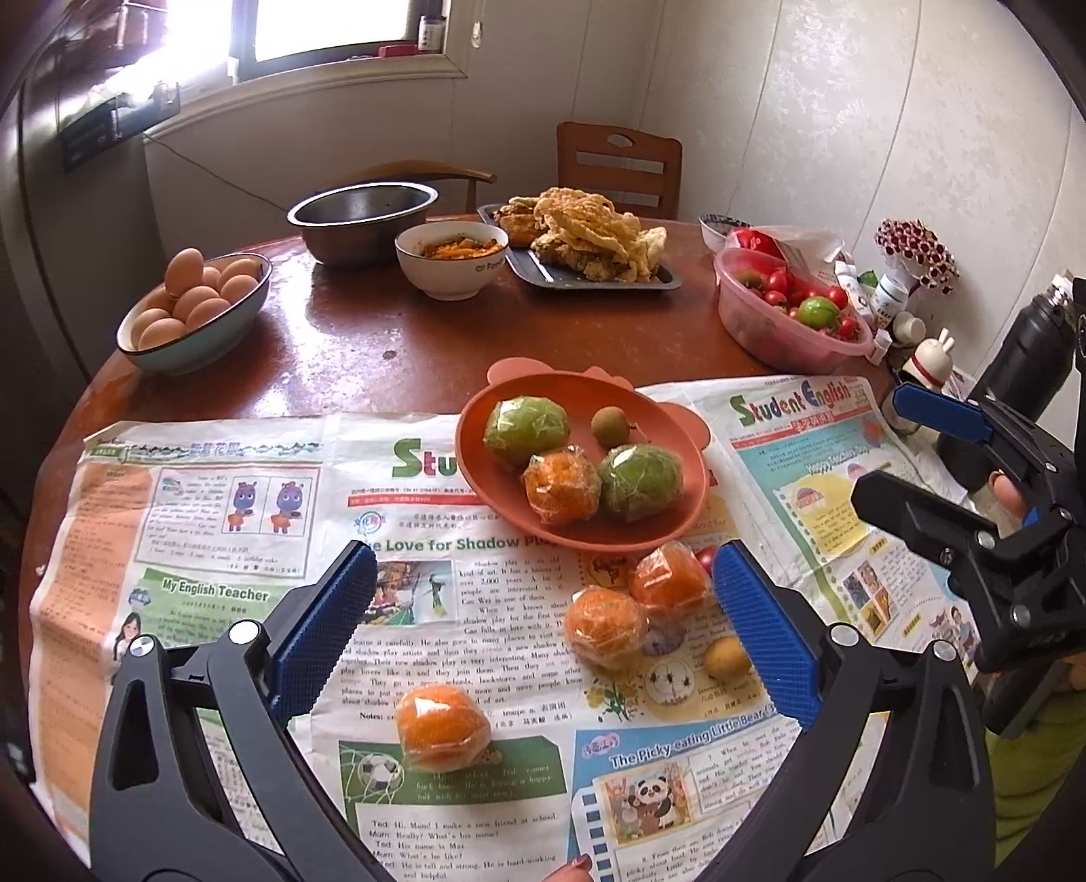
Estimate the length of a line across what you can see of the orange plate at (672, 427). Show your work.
True size ~ 15.8 cm
Edges: (463, 412), (704, 505)
Size in pixels = sqrt((704 - 463)**2 + (505 - 412)**2) = 258 px
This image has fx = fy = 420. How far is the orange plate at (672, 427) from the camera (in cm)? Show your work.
Distance from the camera = focal length * true size / size in pixels = 420 * 15.8 / 258 = 25.7 cm
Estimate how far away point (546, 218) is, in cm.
48.0
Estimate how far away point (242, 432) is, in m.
0.247
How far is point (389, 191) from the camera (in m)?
0.477
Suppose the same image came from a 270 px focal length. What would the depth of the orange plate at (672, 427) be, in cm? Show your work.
Distance from the camera = focal length * true size / size in pixels = 270 * 15.8 / 258 = 16.5 cm
